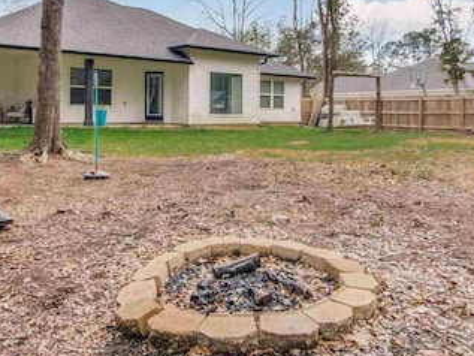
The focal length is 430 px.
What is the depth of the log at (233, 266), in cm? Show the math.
Opposite edges: (213, 276), (261, 259)
Real size ≈ 29.0 cm
Size in pixels = √((261 - 213)² + (276 - 259)²) = 51 px
Depth = focal length × real size / size in pixels = 430 × 29.0 / 51 = 244.5 cm
